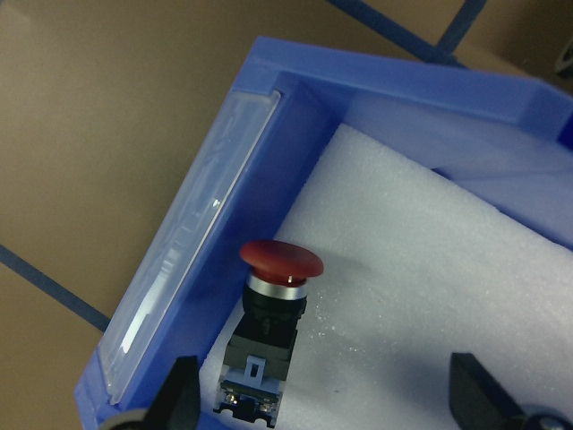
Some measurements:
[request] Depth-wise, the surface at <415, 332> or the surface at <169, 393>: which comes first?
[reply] The surface at <169, 393>
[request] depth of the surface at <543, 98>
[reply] Approximately 3.8 inches
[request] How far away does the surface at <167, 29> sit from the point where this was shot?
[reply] Approximately 9.6 inches
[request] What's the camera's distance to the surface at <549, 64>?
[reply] Approximately 8.9 inches
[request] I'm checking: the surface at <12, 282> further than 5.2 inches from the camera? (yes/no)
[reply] Yes
